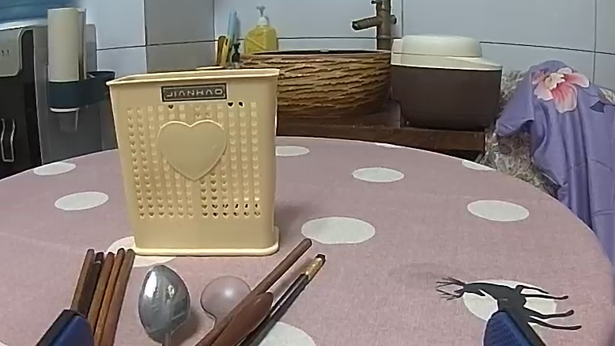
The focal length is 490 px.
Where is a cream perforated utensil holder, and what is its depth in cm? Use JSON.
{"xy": [196, 136], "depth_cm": 38.9}
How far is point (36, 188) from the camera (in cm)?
62.1
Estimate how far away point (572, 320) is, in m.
0.289
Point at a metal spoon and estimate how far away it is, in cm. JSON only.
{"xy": [222, 293], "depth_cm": 32.9}
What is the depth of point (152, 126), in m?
0.387
